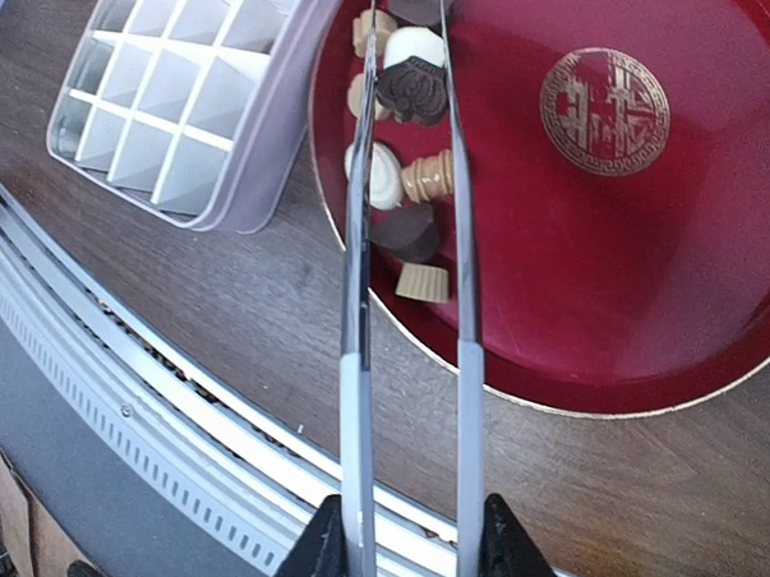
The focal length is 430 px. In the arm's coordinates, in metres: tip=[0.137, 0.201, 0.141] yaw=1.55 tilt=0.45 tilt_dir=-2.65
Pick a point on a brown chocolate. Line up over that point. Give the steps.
Brown chocolate: pixel (405, 234)
Where the gripper would land: (413, 513)
Offset right in the picture ≈ -0.028 m
Offset up in the picture ≈ 0.073 m
Picture right, in the arm's axes = (cos(yaw), sin(yaw)) = (cos(1.55), sin(1.55)) = (0.021, 1.000)
Picture up, in the arm's axes = (-sin(yaw), cos(yaw)) = (-1.000, 0.021)
Move = offset right · picture right + offset up · picture up = -0.028 · (0.021, 1.000) + 0.073 · (-1.000, 0.021) = (-0.074, -0.026) m
New position = tip + move = (0.137, 0.201) + (-0.074, -0.026) = (0.063, 0.175) m
Distance to move = √((-0.074)² + (-0.026)²) = 0.078 m
Lined up before moving (within 0.02 m)? 0.078 ≥ 0.02, so no
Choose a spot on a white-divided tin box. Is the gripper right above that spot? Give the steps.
White-divided tin box: pixel (215, 81)
Where the gripper would land: (413, 513)
Offset right in the picture ≈ -0.125 m
Offset up in the picture ≈ 0.161 m
Picture right, in the arm's axes = (cos(yaw), sin(yaw)) = (cos(1.55), sin(1.55)) = (0.021, 1.000)
Picture up, in the arm's axes = (-sin(yaw), cos(yaw)) = (-1.000, 0.021)
Move = offset right · picture right + offset up · picture up = -0.125 · (0.021, 1.000) + 0.161 · (-1.000, 0.021) = (-0.164, -0.122) m
New position = tip + move = (0.137, 0.201) + (-0.164, -0.122) = (-0.027, 0.079) m
Distance to move = √((-0.164)² + (-0.122)²) = 0.204 m
Lined up (within 0.02 m)? 0.204 ≥ 0.02, so no
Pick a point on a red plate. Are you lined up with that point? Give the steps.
Red plate: pixel (635, 109)
Where the gripper would land: (413, 513)
Offset right in the picture ≈ 0.090 m
Offset up in the picture ≈ 0.138 m
Picture right, in the arm's axes = (cos(yaw), sin(yaw)) = (cos(1.55), sin(1.55)) = (0.021, 1.000)
Picture up, in the arm's axes = (-sin(yaw), cos(yaw)) = (-1.000, 0.021)
Move = offset right · picture right + offset up · picture up = 0.090 · (0.021, 1.000) + 0.138 · (-1.000, 0.021) = (-0.136, 0.093) m
New position = tip + move = (0.137, 0.201) + (-0.136, 0.093) = (0.001, 0.294) m
Distance to move = √((-0.136)² + 0.093²) = 0.165 m
Lined up (within 0.02 m)? 0.165 ≥ 0.02, so no
